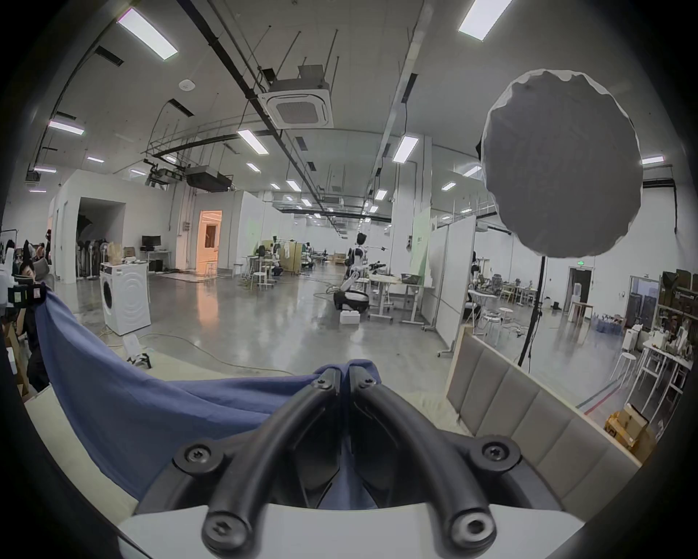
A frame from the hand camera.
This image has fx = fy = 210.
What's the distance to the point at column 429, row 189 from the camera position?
Estimated at 537.3 cm.
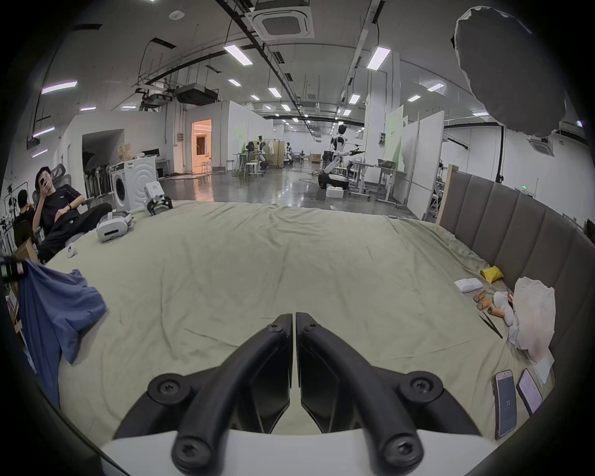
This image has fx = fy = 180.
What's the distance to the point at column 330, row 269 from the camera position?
Estimated at 45.4 cm.
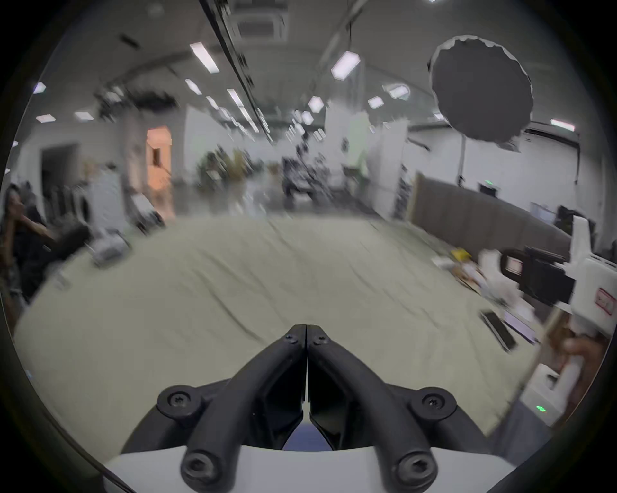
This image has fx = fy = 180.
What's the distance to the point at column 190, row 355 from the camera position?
Estimated at 23.7 cm.
